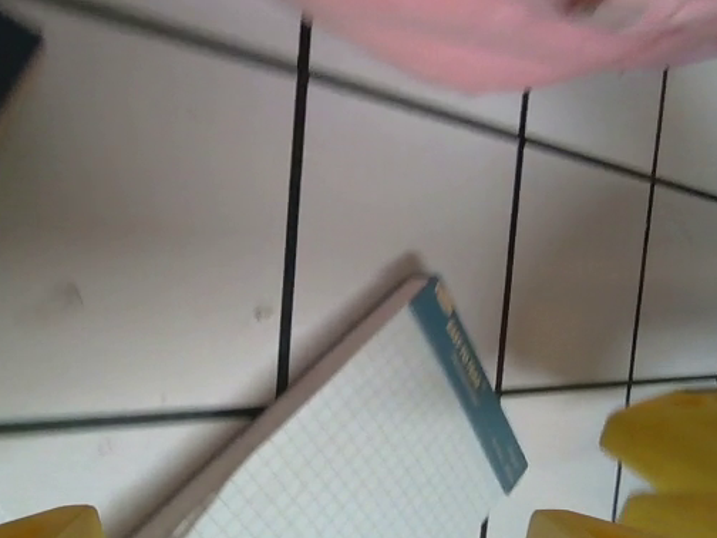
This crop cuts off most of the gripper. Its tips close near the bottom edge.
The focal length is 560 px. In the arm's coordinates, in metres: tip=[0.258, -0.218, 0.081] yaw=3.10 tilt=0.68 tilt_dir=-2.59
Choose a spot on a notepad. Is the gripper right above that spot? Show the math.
Notepad: pixel (337, 500)
Spot straight below the gripper: (166, 434)
Gap right in the image: about 0.051 m
Gap up in the image: about -0.027 m
Image right, in the arm's axes = (cos(yaw), sin(yaw)) = (cos(3.10), sin(3.10)) = (-0.999, 0.042)
Image up, in the arm's axes = (-sin(yaw), cos(yaw)) = (-0.042, -0.999)
Move = gap right * image right + gap up * image up = 0.051 * (-0.999, 0.042) + (-0.027) * (-0.042, -0.999) = (-0.050, 0.029) m
Target = tip + move = (0.258, -0.218) + (-0.050, 0.029) = (0.208, -0.189) m
Distance to move = sqrt((-0.050)^2 + 0.029^2) = 0.058 m
Lined up (within 0.02 m)? 0.058 >= 0.02, so no
